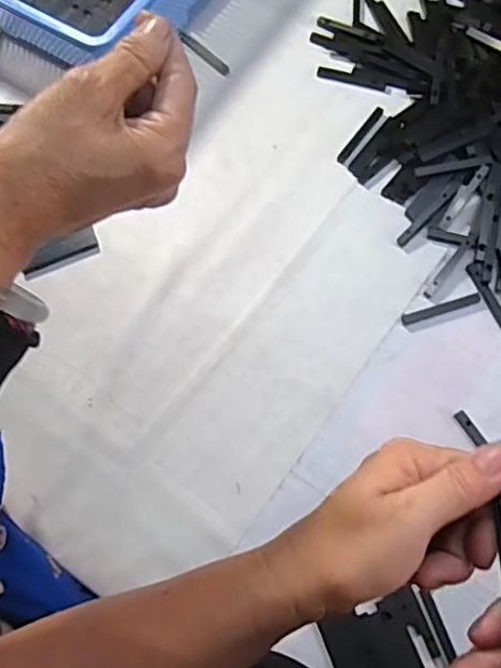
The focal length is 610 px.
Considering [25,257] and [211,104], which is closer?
[25,257]

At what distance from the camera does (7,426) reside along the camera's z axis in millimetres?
549

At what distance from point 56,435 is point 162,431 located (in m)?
0.09

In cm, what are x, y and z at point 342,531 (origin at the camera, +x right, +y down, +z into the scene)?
(4.0, 8.4, 25.8)

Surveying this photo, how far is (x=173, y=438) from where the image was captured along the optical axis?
54.4 centimetres

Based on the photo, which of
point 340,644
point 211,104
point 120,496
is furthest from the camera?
point 211,104

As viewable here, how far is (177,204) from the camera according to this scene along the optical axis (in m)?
0.62

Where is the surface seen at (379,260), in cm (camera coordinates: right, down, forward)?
(12.6, -7.1, 58.8)

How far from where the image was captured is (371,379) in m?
0.55

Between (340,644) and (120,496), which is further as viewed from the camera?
(120,496)

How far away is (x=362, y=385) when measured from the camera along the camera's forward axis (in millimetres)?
546

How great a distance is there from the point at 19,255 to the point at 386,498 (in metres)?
0.18

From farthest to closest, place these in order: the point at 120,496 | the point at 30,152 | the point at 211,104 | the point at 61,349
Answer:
the point at 211,104, the point at 61,349, the point at 120,496, the point at 30,152

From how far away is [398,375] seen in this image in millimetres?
546

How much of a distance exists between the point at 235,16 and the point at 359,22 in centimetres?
14.4

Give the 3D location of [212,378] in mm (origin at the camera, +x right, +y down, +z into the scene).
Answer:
(-35, 41, 559)

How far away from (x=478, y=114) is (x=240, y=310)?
321 mm

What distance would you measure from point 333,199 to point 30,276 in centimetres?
31.2

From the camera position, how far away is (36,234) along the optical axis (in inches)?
10.08

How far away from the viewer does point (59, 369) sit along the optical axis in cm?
57.3

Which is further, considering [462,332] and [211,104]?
[211,104]

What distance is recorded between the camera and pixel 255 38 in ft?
2.32

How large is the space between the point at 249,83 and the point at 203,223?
0.19 m
